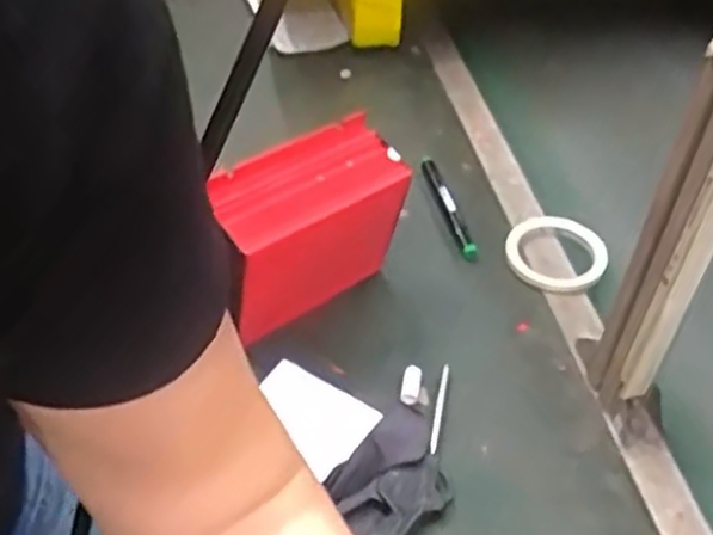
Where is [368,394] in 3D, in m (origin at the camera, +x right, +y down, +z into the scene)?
(0.010, 0.104, 0.709)

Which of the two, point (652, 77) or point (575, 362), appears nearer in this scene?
point (575, 362)

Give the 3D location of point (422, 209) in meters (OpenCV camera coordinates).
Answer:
(0.066, -0.058, 0.879)

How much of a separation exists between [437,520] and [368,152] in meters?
0.30

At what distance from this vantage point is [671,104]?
42.71 inches

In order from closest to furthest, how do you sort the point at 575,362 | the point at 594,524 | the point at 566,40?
the point at 594,524
the point at 575,362
the point at 566,40

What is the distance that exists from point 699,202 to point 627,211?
0.52 meters

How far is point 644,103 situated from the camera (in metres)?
1.09

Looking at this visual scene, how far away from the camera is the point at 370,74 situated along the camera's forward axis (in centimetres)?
104.2

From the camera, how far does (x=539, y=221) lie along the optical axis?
0.87 meters

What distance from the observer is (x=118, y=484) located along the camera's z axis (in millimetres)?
307

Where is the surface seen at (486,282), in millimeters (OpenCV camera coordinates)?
(123, 14, 816)

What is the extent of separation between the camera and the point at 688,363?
91.6 centimetres

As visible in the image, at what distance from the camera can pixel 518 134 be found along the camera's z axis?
1084 mm

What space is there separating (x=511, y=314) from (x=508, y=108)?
1.243 ft

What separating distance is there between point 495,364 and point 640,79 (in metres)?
0.53

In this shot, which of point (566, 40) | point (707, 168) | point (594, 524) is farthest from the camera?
point (566, 40)

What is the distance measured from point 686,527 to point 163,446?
503mm

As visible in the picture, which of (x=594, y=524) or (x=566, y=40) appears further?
(x=566, y=40)

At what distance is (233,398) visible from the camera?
12.15 inches

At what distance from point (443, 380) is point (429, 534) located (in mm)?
142

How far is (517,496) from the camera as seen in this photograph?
656 millimetres

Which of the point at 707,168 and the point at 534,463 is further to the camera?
the point at 534,463
